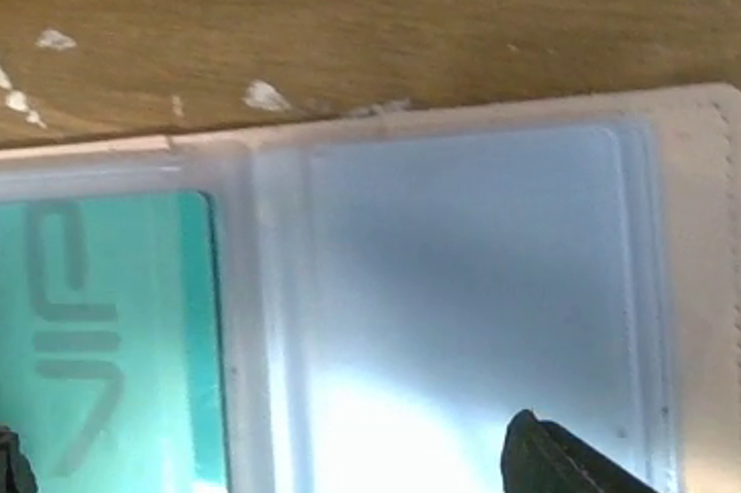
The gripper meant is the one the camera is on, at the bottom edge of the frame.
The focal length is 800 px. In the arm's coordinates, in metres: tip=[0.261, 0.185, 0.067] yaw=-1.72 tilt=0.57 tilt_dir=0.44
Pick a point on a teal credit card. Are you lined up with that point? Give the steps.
Teal credit card: pixel (96, 286)
Going straight down, the gripper lands at: (372, 373)
Error right in the image ≈ -0.052 m
Error up in the image ≈ 0.016 m
Image right, in the arm's axes = (cos(yaw), sin(yaw)) = (cos(-1.72), sin(-1.72)) = (-0.149, -0.989)
Image up, in the arm's axes = (-sin(yaw), cos(yaw)) = (0.989, -0.149)
Move = error right × image right + error up × image up = -0.052 × (-0.149, -0.989) + 0.016 × (0.989, -0.149) = (0.024, 0.049) m
Goal = tip + move = (0.261, 0.185) + (0.024, 0.049) = (0.285, 0.234) m
Length of the move = √(0.024² + 0.049²) = 0.055 m
Lined up (within 0.02 m)? 0.055 ≥ 0.02, so no
